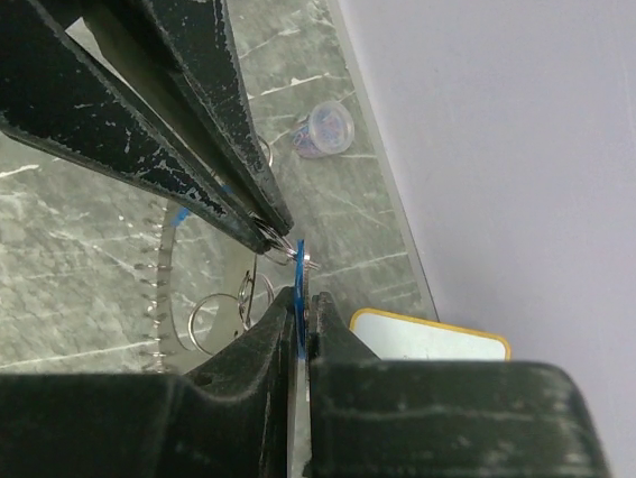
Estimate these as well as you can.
<question>does the spot at (251, 360) sit closer to the lens than the spot at (609, 282) does</question>
<answer>Yes</answer>
<question>distance from the spot at (85, 119) to the spot at (394, 7)? Tell me briefly.</question>
<answer>About 54.7 cm.</answer>
<question>depth of the spot at (340, 10)
Tell me briefly.</question>
<answer>About 58.4 cm from the camera.</answer>
<question>Less than 80 cm from the camera: is that where the spot at (156, 348) is?</question>
<answer>Yes</answer>
<question>At what distance from the camera does the spot at (394, 7) appear? Tell me briefly.</question>
<answer>About 53.7 cm from the camera.</answer>
<question>What distance is the spot at (570, 362) from the camera at? Tell me briefly.</question>
<answer>Estimated at 55.6 cm.</answer>
